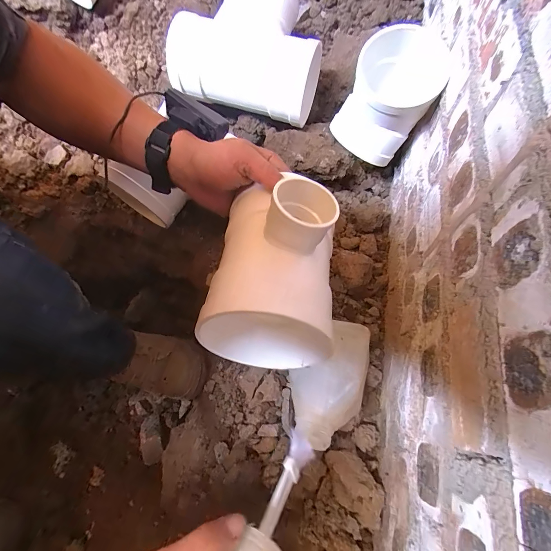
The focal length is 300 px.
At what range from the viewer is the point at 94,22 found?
57.2 cm

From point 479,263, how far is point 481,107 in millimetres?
170

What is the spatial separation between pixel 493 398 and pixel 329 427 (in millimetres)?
176

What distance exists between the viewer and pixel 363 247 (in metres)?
0.510

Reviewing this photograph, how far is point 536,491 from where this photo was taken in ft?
0.533

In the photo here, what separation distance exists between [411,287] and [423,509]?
0.780 ft

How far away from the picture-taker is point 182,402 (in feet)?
1.926

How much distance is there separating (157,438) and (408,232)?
0.542 metres

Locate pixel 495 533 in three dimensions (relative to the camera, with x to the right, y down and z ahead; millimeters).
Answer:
(131, 153, 181)

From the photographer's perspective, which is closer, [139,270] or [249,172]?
[249,172]

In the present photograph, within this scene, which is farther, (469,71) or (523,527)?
(469,71)

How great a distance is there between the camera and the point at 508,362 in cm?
20.0

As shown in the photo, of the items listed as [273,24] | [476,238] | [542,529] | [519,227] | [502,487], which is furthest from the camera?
[273,24]

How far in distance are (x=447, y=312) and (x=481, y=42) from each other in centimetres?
30.3

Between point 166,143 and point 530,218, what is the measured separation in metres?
0.318

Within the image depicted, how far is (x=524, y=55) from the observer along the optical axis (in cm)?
24.8

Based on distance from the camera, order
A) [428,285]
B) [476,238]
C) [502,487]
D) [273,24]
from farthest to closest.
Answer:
[273,24], [428,285], [476,238], [502,487]

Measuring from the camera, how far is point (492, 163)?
0.266m

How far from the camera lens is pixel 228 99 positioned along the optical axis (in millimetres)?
498

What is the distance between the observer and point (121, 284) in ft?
2.025

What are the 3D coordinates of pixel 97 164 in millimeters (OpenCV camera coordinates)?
(-309, -193, 528)

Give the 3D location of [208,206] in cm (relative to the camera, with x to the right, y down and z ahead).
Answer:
(-7.6, -7.9, 34.6)

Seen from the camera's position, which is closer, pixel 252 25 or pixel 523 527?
pixel 523 527
